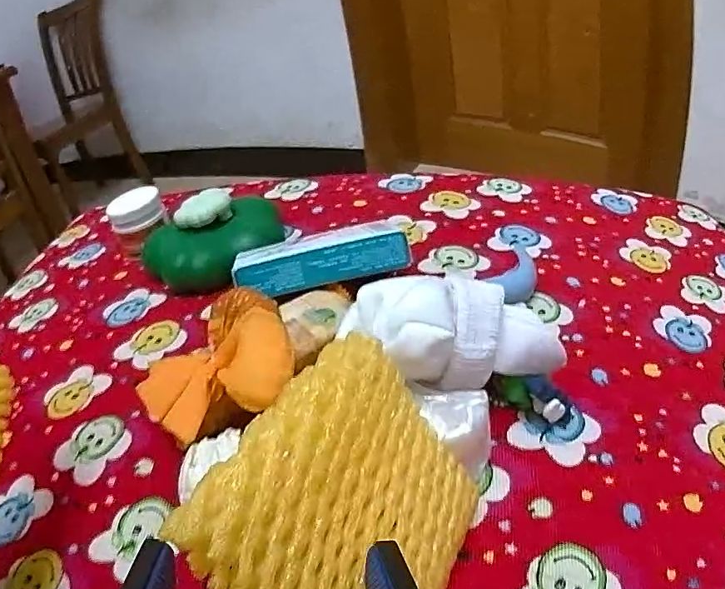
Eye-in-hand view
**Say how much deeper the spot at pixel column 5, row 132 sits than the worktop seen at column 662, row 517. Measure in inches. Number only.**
40.1

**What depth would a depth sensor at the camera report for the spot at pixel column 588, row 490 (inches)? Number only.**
6.7

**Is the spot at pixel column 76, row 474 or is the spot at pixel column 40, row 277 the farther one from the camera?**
spot at pixel column 40, row 277

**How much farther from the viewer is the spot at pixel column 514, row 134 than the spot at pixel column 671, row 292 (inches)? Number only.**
53.1

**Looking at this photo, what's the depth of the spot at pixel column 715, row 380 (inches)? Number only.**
8.2

